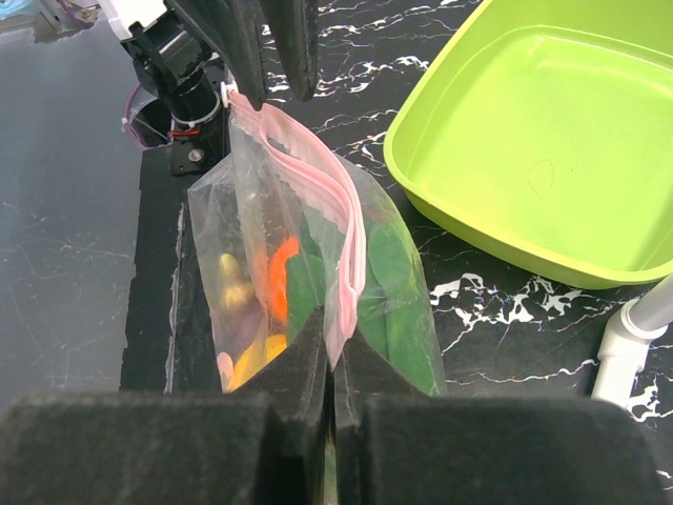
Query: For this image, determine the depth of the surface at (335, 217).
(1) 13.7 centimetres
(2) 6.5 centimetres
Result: (1)
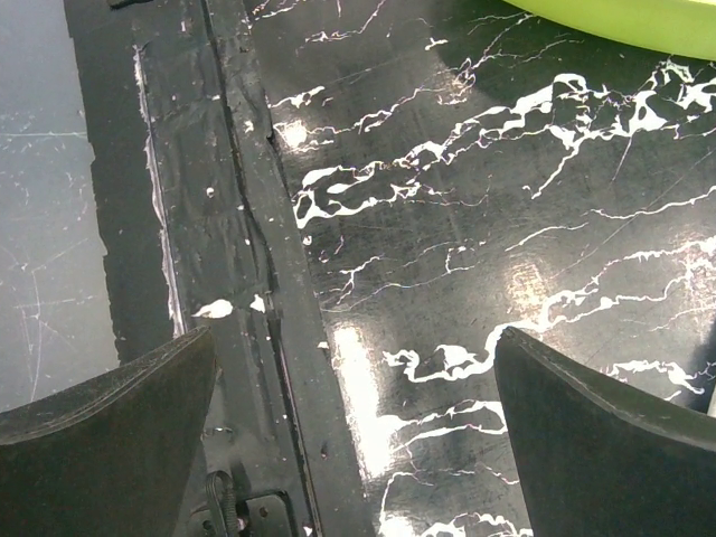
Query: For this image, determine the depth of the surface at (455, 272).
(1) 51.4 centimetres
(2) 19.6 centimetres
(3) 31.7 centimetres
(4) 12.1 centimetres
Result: (3)
